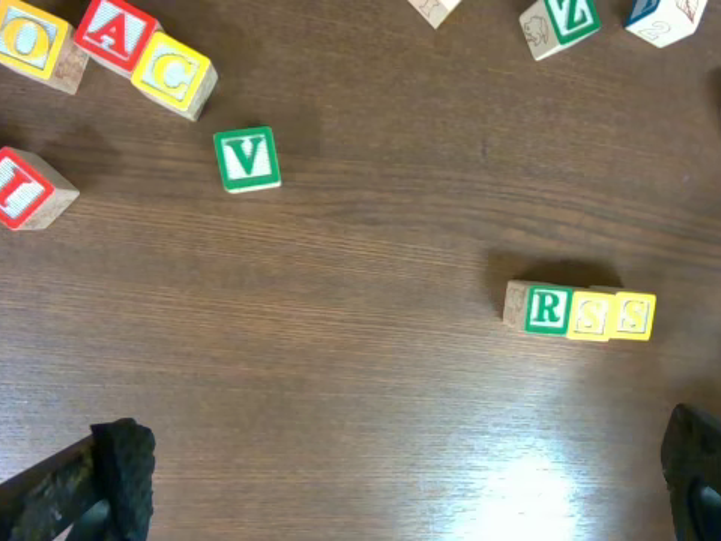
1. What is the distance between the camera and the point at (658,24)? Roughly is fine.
0.30m
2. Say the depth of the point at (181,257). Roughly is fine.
0.29m
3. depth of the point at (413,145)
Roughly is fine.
0.30m
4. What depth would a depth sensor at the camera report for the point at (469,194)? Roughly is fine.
0.31m
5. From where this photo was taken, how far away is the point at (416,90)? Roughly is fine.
0.30m
